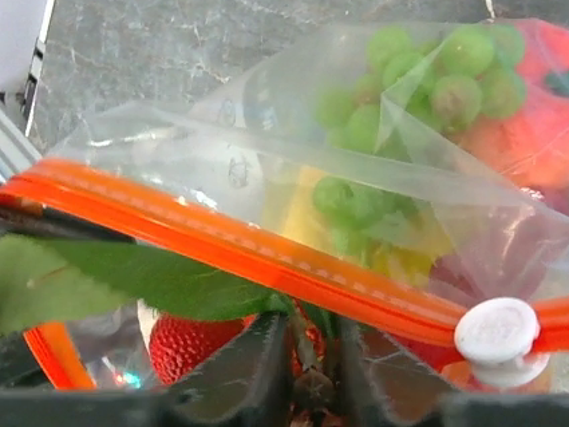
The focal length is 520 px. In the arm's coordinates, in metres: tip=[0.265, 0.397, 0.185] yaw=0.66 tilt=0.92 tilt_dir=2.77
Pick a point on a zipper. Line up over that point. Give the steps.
Zipper: pixel (150, 214)
Spot straight below the gripper: (486, 231)
Offset right in the picture ≈ -0.005 m
Offset up in the picture ≈ 0.026 m
Picture right, in the arm's axes = (cos(yaw), sin(yaw)) = (cos(0.66), sin(0.66)) = (0.790, 0.613)
Picture up, in the arm's axes = (-sin(yaw), cos(yaw)) = (-0.613, 0.790)
Move = offset right × picture right + offset up × picture up = -0.005 × (0.790, 0.613) + 0.026 × (-0.613, 0.790) = (-0.020, 0.017) m
New position = tip + move = (0.265, 0.397) + (-0.020, 0.017) = (0.245, 0.414) m
Length of the move = √((-0.020)² + 0.017²) = 0.026 m
Lined up before the move (within 0.02 m)? 0.026 ≥ 0.02, so no
